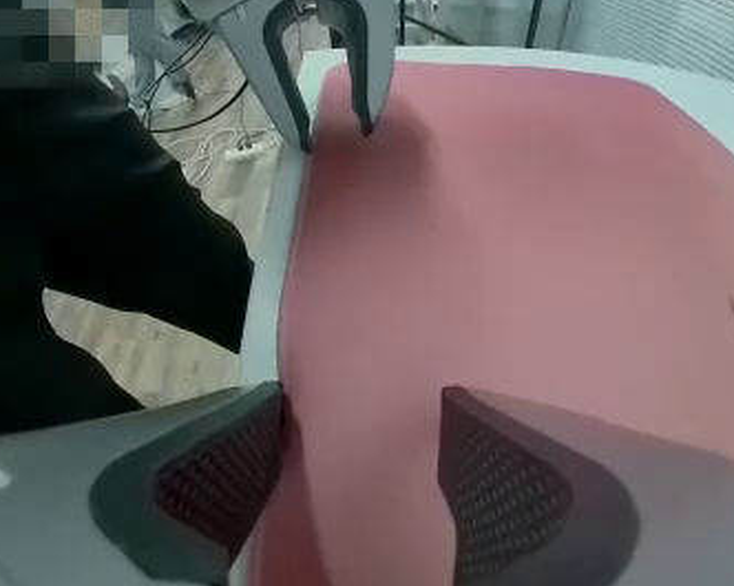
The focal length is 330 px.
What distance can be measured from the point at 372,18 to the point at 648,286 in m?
0.208

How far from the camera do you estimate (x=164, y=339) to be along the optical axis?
3.152ft

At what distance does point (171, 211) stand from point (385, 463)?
348 mm

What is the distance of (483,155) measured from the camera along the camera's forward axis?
0.196 meters

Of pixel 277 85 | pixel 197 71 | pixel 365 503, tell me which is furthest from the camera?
pixel 197 71

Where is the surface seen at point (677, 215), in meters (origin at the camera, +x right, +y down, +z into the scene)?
(0.199, -0.040, 0.163)

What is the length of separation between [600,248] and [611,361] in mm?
64

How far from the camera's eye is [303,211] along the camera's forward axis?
6.95 inches

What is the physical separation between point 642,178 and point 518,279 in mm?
142

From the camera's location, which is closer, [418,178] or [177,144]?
[418,178]

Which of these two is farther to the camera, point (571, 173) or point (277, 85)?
point (571, 173)

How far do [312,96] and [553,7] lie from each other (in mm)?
1634

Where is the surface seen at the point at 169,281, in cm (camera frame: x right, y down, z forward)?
(-23.4, -0.6, 36.5)

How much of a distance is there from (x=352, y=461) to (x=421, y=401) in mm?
32

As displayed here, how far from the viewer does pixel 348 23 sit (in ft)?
0.529

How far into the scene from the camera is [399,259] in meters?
0.156

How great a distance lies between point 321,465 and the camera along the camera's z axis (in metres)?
0.115

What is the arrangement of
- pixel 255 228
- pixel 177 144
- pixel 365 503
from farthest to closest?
pixel 177 144, pixel 255 228, pixel 365 503

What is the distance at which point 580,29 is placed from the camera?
3.275 ft

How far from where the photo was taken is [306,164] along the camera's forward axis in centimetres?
19.9

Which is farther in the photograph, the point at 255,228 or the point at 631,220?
the point at 255,228

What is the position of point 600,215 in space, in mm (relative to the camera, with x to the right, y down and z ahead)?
(134, -40, 164)

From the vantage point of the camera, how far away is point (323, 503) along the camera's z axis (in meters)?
0.104
